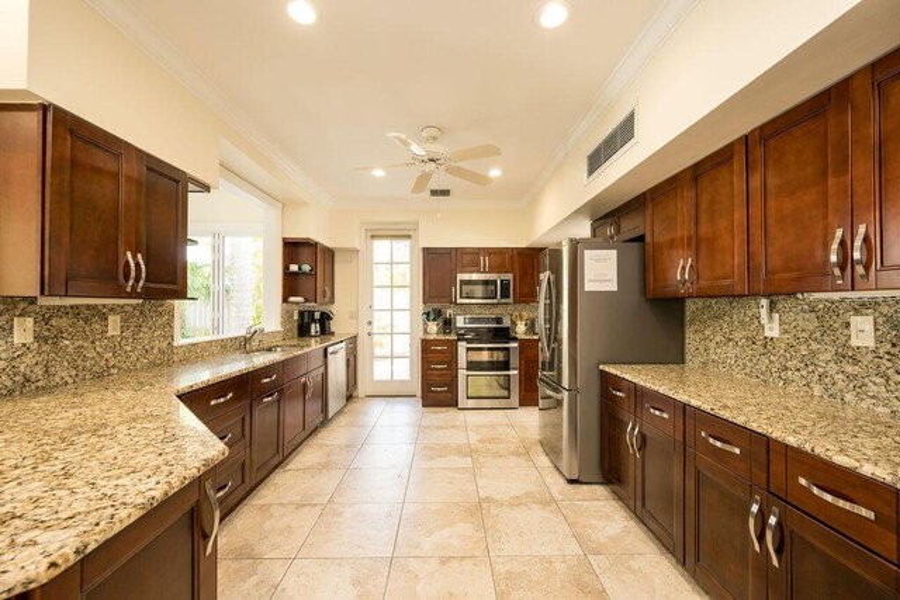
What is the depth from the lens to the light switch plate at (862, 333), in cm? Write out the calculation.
Opposite edges: (862, 315), (862, 347)
True span across the line of sight ≈ 13.1 cm
Span in the image = 347 - 315 = 32 px
Focal length ≈ 380 px
Distance = focal length × true span / span in the image = 380 × 13.1 / 32 = 155.6 cm
